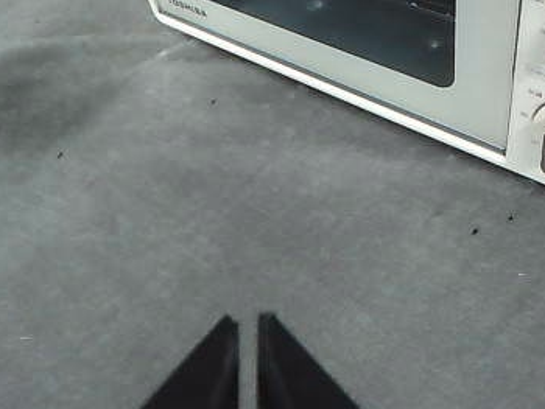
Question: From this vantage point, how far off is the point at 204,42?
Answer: Its depth is about 56.2 cm.

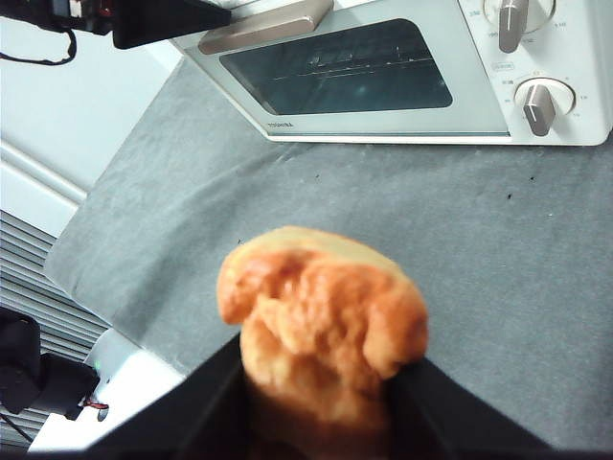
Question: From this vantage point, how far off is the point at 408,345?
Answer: Its depth is about 8.3 cm.

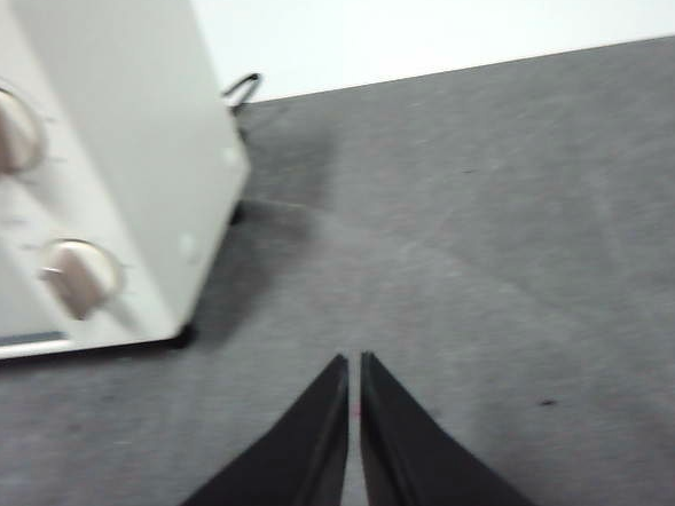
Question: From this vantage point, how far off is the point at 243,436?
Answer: Its depth is about 25.4 cm.

